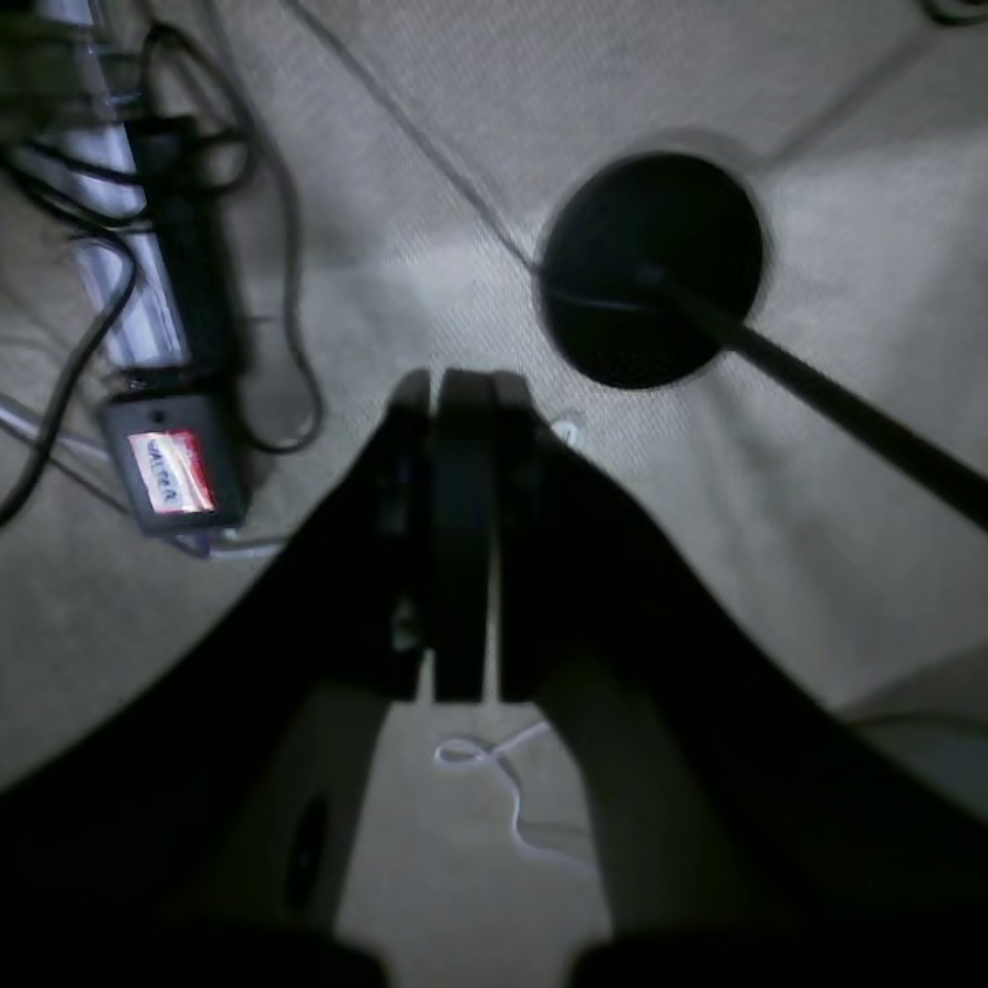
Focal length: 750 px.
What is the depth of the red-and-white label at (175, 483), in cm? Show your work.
True size ≈ 7.5 cm
Endpoints: (161, 433), (184, 513)
Size in pixels = √((184 − 161)² + (513 − 433)²) = 83 px
Distance = focal length × true size / size in pixels = 750 × 7.5 / 83 = 67.8 cm
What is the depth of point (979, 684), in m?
1.082
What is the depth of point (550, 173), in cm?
64.9
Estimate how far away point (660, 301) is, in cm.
69.8
